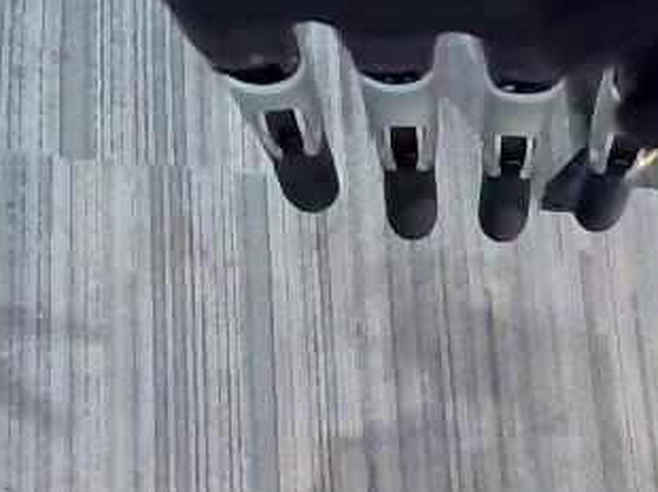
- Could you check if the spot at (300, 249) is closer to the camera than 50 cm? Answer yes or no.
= No.
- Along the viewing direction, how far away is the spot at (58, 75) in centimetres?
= 74.6
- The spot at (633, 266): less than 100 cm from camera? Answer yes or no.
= Yes.
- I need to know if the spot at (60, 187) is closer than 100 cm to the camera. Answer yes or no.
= Yes.
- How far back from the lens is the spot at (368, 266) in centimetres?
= 72.4
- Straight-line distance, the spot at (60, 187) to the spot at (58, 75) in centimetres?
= 12.2
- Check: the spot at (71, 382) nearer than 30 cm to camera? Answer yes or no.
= No.
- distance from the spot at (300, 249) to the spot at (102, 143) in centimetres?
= 20.6
